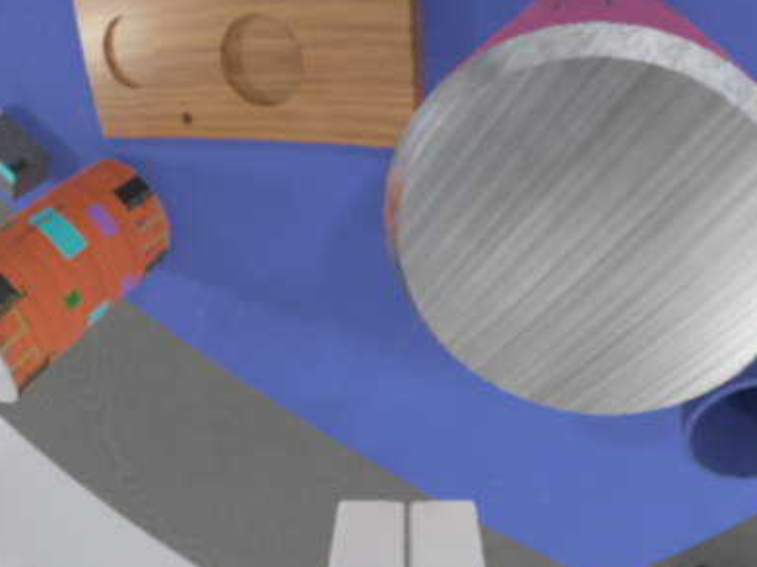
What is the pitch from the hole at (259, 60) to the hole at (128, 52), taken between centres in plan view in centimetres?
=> 6.9cm
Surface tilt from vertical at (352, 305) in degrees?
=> 90 deg
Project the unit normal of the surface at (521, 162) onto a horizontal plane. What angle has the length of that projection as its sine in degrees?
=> 0 deg
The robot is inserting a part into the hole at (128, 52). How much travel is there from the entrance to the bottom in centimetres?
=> 0.3cm
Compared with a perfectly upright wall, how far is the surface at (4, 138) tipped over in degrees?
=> 0 deg
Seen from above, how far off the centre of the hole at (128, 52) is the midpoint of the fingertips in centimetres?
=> 17.6cm
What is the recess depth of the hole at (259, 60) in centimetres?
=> 0.5cm
